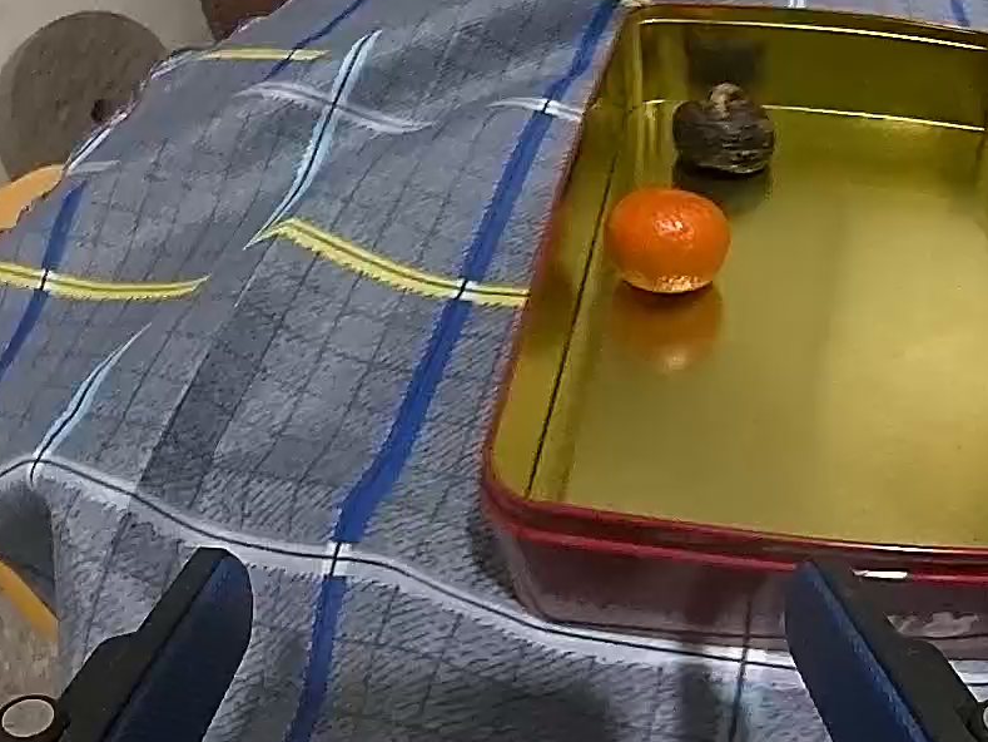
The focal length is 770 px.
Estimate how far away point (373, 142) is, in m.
0.328
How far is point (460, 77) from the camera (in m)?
0.349
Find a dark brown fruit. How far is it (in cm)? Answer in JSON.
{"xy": [724, 134], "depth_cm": 26.4}
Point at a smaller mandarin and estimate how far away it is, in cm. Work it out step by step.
Pixel: (669, 237)
Edge pixels: (606, 241), (729, 241)
Size in pixels = 729 − 606 = 123 px
True size ≈ 3.8 cm
Depth = focal length × true size ÷ size in pixels = 770 × 3.8 ÷ 123 = 23.8 cm
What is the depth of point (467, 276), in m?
0.261
